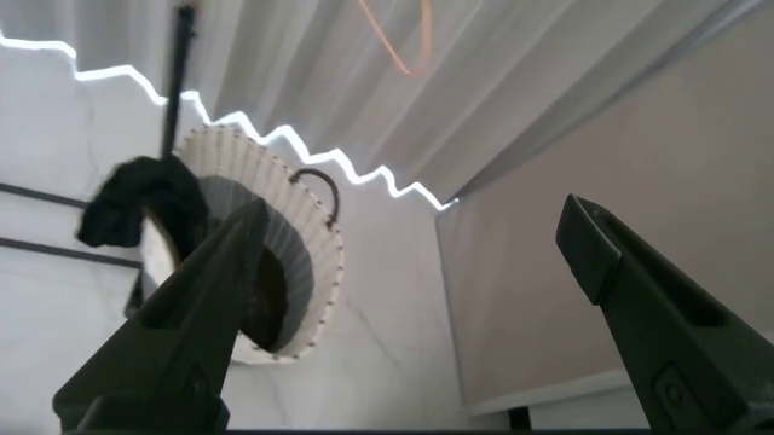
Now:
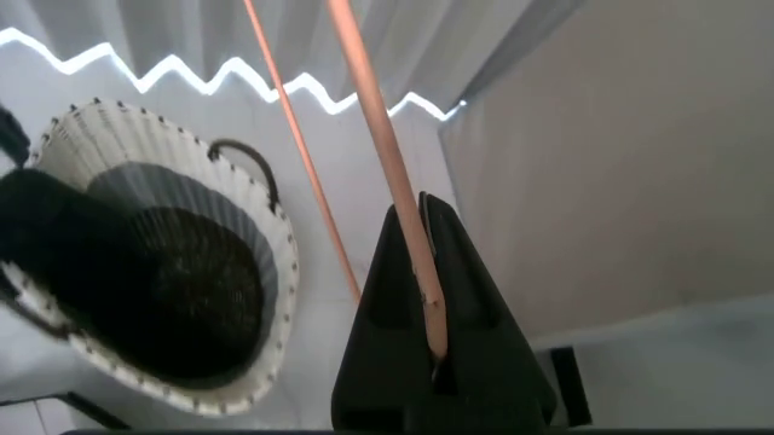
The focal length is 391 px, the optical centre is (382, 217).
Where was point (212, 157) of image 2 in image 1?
[292, 181]
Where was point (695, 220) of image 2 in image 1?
hidden
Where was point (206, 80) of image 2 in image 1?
[262, 135]
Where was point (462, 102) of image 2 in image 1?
[456, 199]
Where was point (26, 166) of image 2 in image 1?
[172, 153]
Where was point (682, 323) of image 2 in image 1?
[619, 383]
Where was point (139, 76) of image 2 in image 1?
[212, 121]
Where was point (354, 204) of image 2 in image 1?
[359, 259]
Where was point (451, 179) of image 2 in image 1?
[440, 257]
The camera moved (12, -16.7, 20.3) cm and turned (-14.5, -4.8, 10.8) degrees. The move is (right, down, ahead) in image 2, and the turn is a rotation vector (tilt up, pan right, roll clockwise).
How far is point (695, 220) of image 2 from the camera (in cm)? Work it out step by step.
Match in image 1: hidden, so can't triangulate
Depth by eye: about 75.3 cm
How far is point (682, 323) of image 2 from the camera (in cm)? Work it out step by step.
Match in image 1: (619, 383)
Lens distortion: small
Corrected for the turn = (619, 383) rotated by (14.5, 4.8, -10.8) degrees = (669, 233)
Shift in y = 233 - 323 = -90 px
Pixels from centre = 233 - 217 = 16 px
Depth = (focal length * move down - pixels from centre * move ahead) / shift = (391 * (-16.7) - 16 * 20.3) / (-90) = (-6529.7 - 324.8) / (-90) = -6854.5 / (-90) = 76.2 cm
